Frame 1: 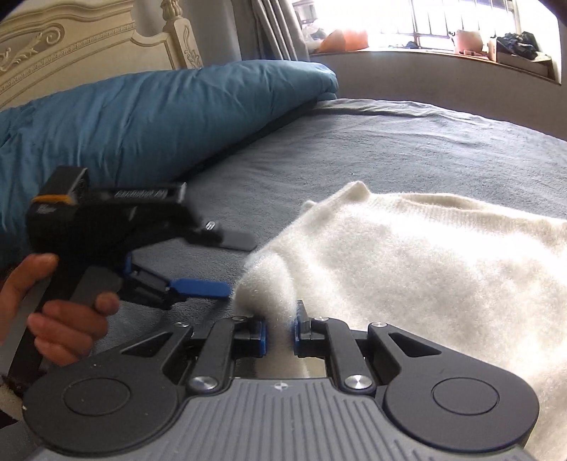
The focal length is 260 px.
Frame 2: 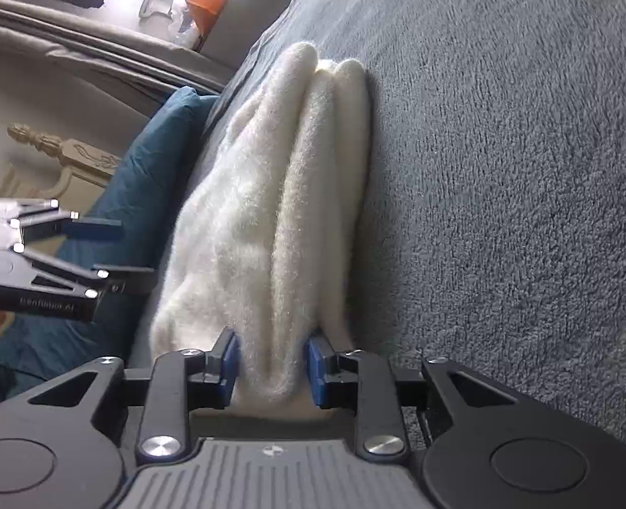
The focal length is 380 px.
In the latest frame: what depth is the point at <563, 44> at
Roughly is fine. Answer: 11 centimetres
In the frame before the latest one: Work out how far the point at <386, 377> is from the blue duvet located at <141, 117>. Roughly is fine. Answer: 52 centimetres
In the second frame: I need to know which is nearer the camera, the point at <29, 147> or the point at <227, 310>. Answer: the point at <227, 310>
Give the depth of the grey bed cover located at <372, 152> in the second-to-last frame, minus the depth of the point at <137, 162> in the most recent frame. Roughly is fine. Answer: -46 centimetres
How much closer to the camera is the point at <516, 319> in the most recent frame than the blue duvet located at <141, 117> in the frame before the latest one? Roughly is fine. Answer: 29 centimetres
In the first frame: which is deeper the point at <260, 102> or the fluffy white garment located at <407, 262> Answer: the point at <260, 102>
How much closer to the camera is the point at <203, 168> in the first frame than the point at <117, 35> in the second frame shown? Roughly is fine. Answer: 88 centimetres
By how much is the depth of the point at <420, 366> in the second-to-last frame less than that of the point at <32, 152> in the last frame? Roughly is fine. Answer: 125 centimetres
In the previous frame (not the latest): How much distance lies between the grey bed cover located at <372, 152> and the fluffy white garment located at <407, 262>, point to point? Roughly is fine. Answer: 29 centimetres
